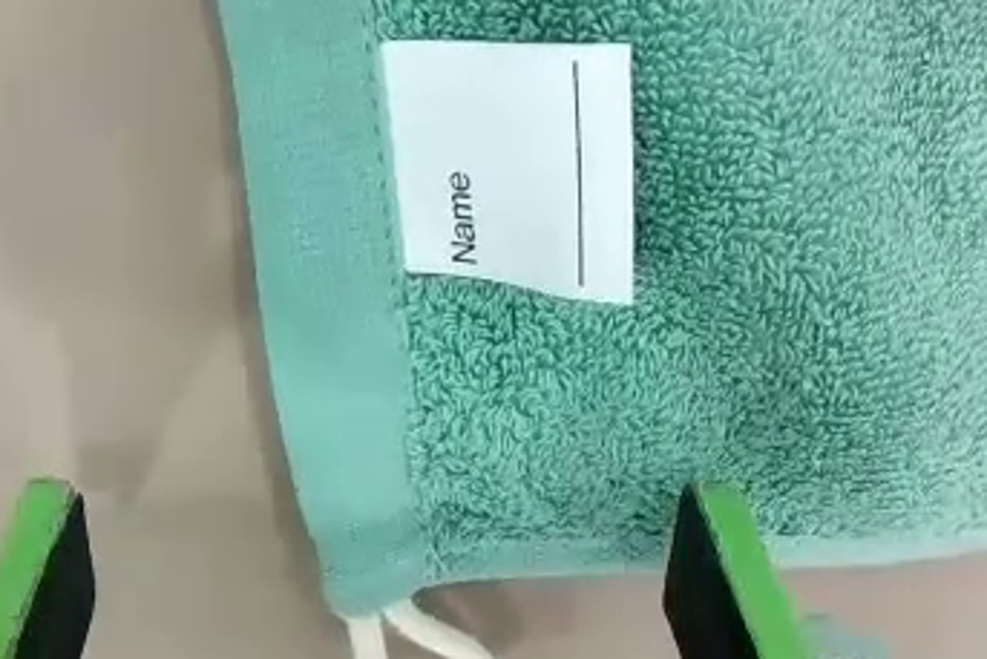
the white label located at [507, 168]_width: 0.030 metres
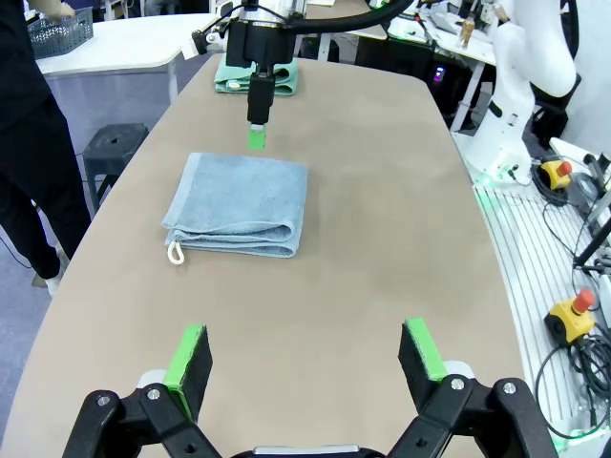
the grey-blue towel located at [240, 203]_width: 0.188 metres
